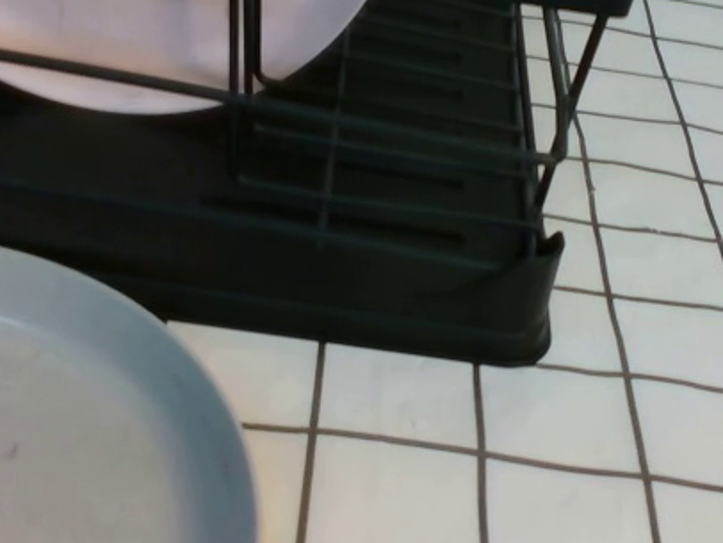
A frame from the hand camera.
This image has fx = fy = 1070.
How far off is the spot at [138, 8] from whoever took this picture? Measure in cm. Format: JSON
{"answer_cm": 36.0}
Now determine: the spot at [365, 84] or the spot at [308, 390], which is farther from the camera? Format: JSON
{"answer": "spot at [365, 84]"}
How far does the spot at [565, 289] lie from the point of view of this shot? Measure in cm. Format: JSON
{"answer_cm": 36.5}
